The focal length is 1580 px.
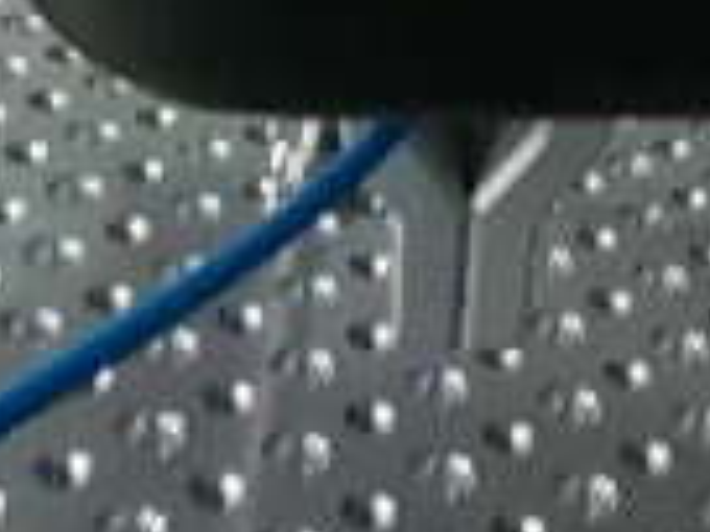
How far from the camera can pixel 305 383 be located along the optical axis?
234 millimetres

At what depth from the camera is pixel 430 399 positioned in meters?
0.235

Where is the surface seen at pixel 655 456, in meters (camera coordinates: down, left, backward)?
(0.027, -0.043, -0.228)

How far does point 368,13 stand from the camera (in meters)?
0.085

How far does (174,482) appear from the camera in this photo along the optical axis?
0.205 metres

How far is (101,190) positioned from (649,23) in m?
0.188

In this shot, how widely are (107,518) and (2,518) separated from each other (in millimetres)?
13

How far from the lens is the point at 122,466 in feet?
0.677

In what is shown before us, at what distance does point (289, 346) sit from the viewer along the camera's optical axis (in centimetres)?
23.5

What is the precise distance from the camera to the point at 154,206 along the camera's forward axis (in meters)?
0.262

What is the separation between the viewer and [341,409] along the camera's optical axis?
0.736 ft

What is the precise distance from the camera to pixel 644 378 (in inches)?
9.65

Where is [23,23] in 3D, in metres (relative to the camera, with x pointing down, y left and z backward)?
(-0.048, 0.066, -0.313)

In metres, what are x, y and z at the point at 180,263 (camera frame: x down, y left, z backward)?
(0.000, 0.028, -0.249)

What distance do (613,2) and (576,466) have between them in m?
0.145
